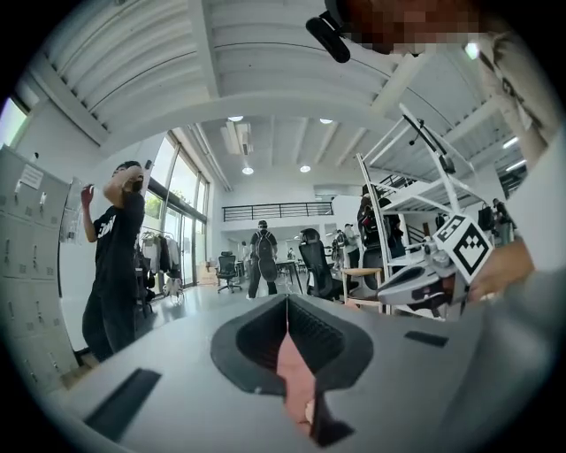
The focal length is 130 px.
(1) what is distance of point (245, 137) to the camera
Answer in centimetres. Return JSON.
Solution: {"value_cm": 408.3}
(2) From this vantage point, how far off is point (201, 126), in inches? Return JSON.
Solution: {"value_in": 123.7}
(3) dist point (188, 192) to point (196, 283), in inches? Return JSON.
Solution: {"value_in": 124.9}
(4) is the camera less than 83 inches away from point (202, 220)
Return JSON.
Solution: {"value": false}
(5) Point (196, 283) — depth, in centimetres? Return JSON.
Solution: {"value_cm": 386.1}
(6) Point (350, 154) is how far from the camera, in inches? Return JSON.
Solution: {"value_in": 240.2}
